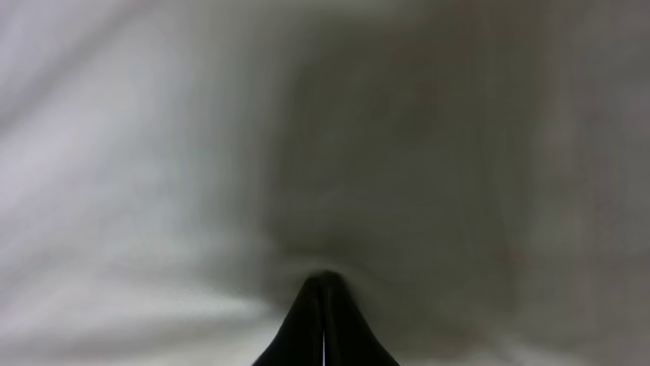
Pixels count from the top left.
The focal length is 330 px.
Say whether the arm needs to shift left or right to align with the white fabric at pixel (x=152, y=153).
Left.

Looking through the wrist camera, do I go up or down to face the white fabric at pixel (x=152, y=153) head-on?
Up.

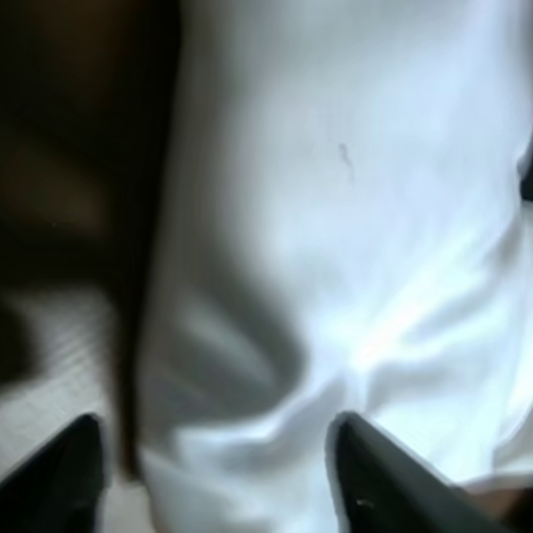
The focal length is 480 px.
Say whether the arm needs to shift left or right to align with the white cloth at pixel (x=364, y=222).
Right.

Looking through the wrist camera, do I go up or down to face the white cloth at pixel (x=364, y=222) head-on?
Up.

